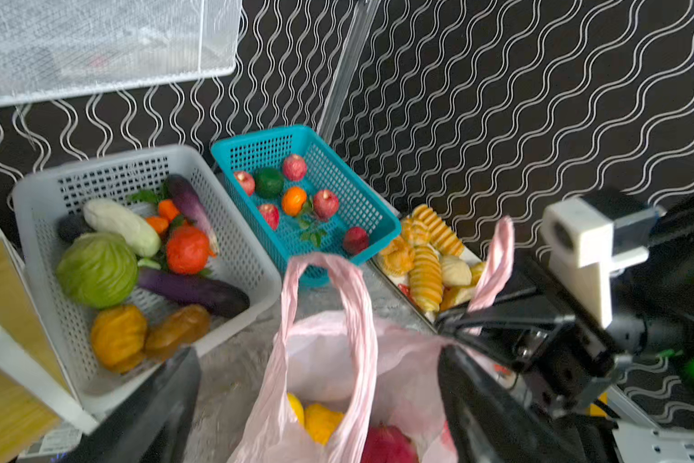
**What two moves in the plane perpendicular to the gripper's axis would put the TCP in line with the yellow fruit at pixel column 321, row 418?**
0.3 centimeters to the right and 34.2 centimeters down

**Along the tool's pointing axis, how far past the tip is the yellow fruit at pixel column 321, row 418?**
approx. 17.1 centimeters

